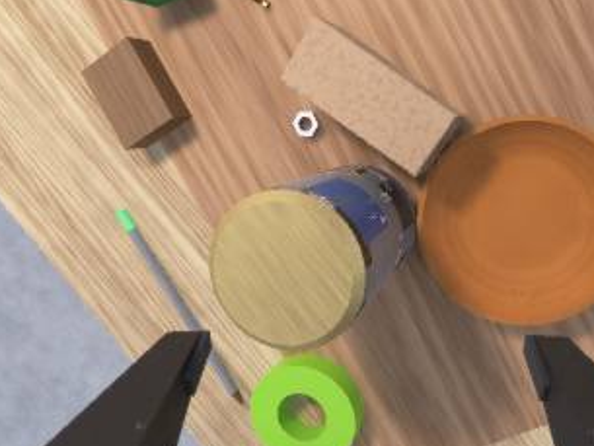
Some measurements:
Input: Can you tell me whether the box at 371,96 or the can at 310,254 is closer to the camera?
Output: can
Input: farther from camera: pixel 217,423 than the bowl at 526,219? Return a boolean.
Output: true
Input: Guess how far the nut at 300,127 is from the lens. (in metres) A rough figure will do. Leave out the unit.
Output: 0.35
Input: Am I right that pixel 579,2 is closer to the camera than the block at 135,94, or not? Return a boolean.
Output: true
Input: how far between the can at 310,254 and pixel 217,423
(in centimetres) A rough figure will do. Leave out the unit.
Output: 23
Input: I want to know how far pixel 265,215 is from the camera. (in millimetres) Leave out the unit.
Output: 237
